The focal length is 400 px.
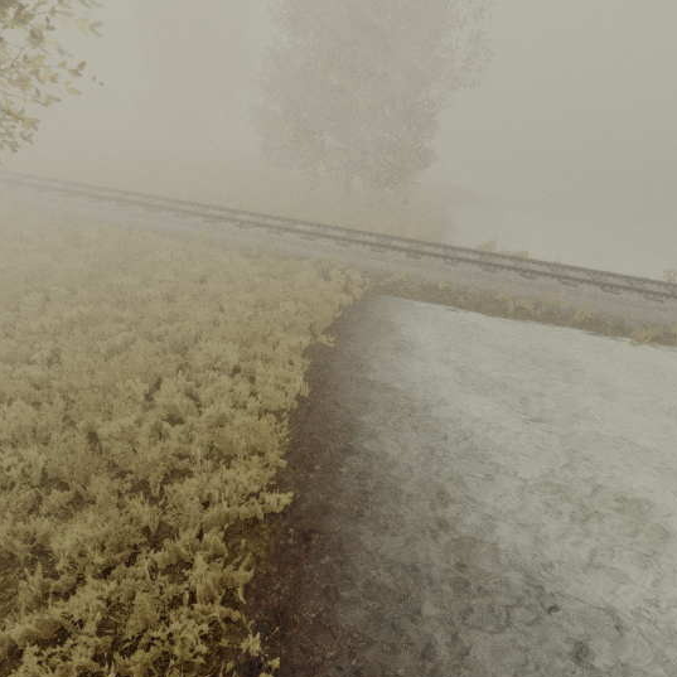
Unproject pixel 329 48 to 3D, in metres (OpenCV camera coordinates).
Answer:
(-0.42, -13.77, 19.71)

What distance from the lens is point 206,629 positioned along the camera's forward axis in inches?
154

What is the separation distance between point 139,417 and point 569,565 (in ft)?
23.2

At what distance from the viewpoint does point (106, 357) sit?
8444 millimetres

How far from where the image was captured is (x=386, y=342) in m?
10.8

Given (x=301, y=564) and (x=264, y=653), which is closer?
(x=264, y=653)

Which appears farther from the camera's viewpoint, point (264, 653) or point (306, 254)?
point (306, 254)

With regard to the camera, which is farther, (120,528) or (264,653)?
(120,528)

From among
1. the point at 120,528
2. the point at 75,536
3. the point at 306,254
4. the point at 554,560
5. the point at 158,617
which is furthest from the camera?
the point at 306,254

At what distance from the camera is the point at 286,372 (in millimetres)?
8516

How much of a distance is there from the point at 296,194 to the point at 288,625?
24.8m

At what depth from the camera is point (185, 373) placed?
7.92m

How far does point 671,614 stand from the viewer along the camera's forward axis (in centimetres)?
523

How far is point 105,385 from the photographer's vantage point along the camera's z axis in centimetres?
763

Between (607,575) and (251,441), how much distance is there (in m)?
5.57

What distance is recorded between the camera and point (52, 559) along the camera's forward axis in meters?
4.43

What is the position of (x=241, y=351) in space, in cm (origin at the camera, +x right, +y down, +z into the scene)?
(-217, 30, 901)

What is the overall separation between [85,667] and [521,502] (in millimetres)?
6158

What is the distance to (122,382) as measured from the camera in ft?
24.8

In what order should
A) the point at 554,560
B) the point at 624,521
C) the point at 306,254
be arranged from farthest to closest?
the point at 306,254 > the point at 624,521 > the point at 554,560

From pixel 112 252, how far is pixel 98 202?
6.68 m
